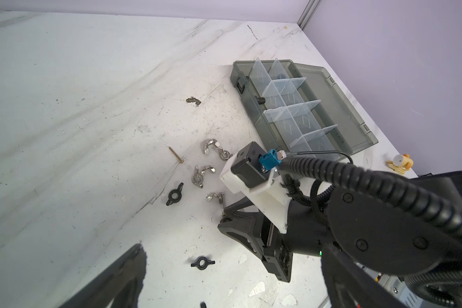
Weighing the brown scrap at pixel 192,100 against the black wing nut at pixel 202,263, the one closer to the hand is the black wing nut.
